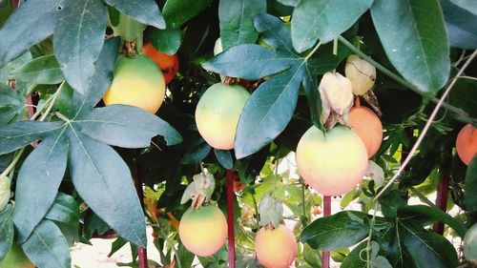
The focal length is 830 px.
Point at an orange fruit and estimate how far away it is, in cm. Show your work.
Location: (366, 128)
Endpoints: (356, 107), (377, 151)
Span in the image = √((377 − 356)² + (151 − 107)²) = 49 px
True span ≈ 3.8 cm
Depth = focal length × true span ÷ span in the image = 830 × 3.8 ÷ 49 = 64.4 cm
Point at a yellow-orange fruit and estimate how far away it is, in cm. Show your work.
Location: (331, 160)
Endpoints: (298, 146), (364, 174)
Span in the image = √((364 − 298)² + (174 − 146)²) = 72 px
True span ≈ 5.1 cm
Depth = focal length × true span ÷ span in the image = 830 × 5.1 ÷ 72 = 58.8 cm
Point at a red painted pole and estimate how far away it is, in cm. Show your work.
Location: (231, 217)
Endpoints: (229, 170), (232, 267)
Span in the image = √((232 − 229)² + (267 − 170)²) = 97 px
True span ≈ 9.1 cm
Depth = focal length × true span ÷ span in the image = 830 × 9.1 ÷ 97 = 77.9 cm
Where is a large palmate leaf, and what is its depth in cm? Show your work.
Location: (273, 90)
Endpoints: (256, 151), (282, 23)
Span in the image = √((282 − 256)² + (151 − 23)²) = 131 px
True span ≈ 9.2 cm
Depth = focal length × true span ÷ span in the image = 830 × 9.2 ÷ 131 = 58.3 cm
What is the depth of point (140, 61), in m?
0.635
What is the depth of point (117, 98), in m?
0.630
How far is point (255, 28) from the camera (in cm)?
59.5
